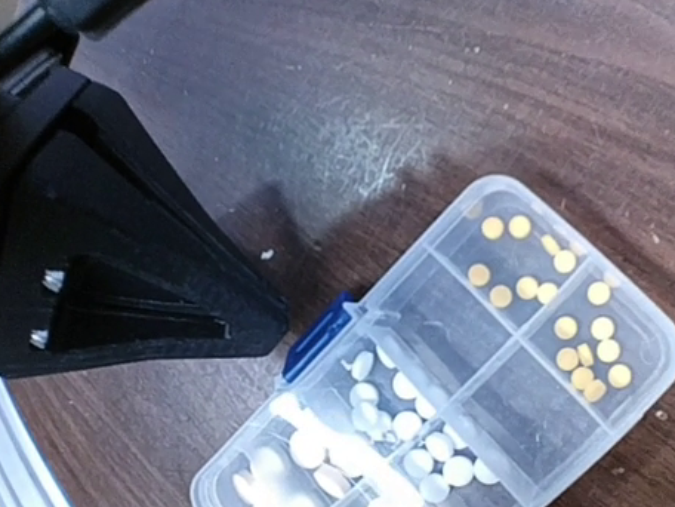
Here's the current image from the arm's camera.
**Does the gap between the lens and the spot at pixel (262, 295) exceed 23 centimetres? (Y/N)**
N

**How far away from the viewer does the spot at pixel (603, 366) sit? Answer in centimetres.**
10.9 centimetres

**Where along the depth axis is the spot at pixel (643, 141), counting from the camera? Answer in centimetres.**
11.6 centimetres

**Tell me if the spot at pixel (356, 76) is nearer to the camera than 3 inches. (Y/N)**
N

